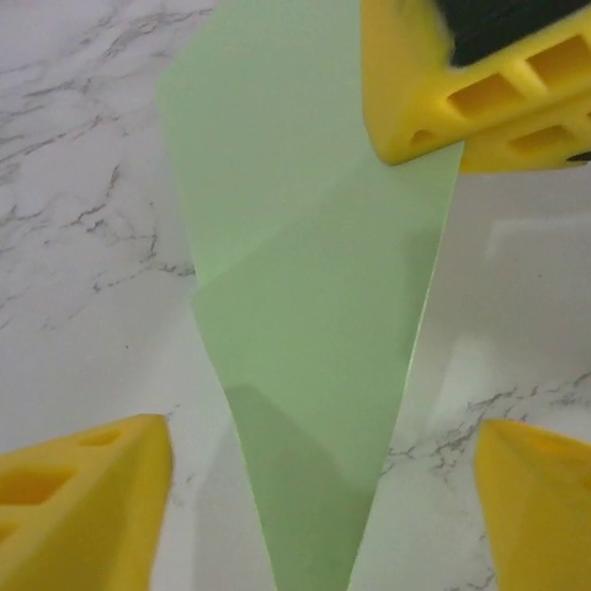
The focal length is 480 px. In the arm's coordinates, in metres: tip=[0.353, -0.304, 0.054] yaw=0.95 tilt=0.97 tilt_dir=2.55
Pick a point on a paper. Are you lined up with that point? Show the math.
Paper: at (315, 239)
Going straight down, the gripper lands at: (323, 443)
Error right in the picture ≈ -0.001 m
Error up in the picture ≈ 0.040 m
Picture right, in the arm's axes = (cos(yaw), sin(yaw)) = (cos(0.95), sin(0.95)) = (0.582, 0.813)
Picture up, in the arm's axes = (-sin(yaw), cos(yaw)) = (-0.813, 0.582)
Move = error right × picture right + error up × picture up = -0.001 × (0.582, 0.813) + 0.040 × (-0.813, 0.582) = (-0.033, 0.022) m
Goal = tip + move = (0.353, -0.304) + (-0.033, 0.022) = (0.320, -0.282) m
Length of the move = √((-0.033)² + 0.022²) = 0.040 m
Lined up (within 0.02 m)? 0.040 ≥ 0.02, so no
